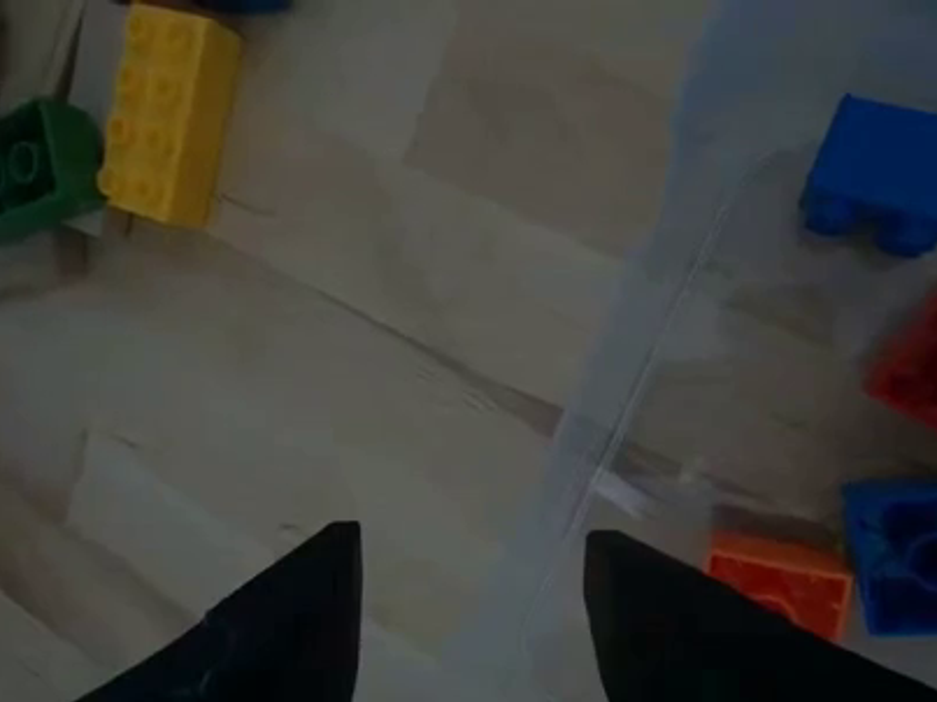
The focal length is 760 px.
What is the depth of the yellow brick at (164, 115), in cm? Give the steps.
Physical span ≈ 3.5 cm
Endpoints: (116, 106), (223, 127)
Span in pixels = √((223 − 116)² + (127 − 106)²) = 109 px
Distance = focal length × physical span ÷ span in pixels = 760 × 3.5 ÷ 109 = 24.4 cm
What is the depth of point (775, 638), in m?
0.071
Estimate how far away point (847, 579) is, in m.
0.170
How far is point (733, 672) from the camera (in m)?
0.068
